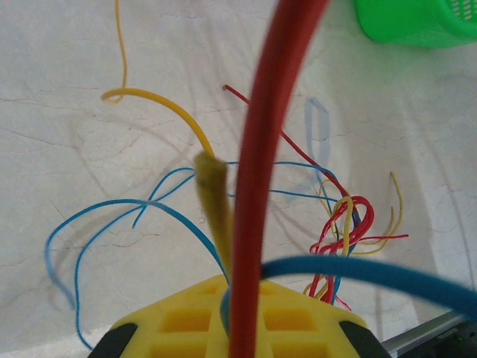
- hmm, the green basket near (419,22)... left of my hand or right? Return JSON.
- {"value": "right"}
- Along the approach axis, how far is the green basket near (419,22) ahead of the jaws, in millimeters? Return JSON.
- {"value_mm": 255}
